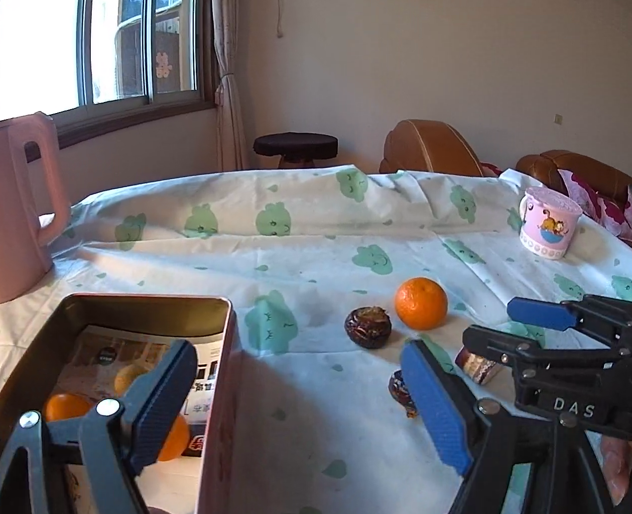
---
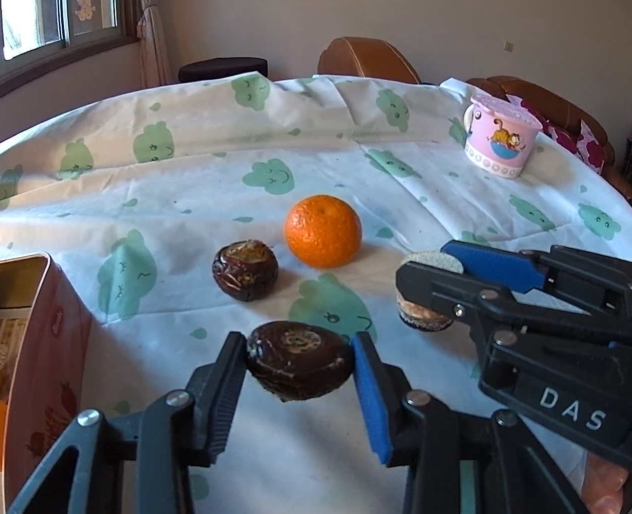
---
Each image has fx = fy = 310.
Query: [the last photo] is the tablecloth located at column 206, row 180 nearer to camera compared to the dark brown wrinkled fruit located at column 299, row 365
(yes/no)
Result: no
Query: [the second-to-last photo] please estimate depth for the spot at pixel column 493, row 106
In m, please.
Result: The spot at pixel column 493, row 106 sits about 2.01 m away.
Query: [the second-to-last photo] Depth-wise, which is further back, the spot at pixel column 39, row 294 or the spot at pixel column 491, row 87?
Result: the spot at pixel column 491, row 87
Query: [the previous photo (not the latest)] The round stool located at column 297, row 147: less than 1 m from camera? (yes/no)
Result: no
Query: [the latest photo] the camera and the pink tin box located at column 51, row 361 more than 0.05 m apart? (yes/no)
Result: yes
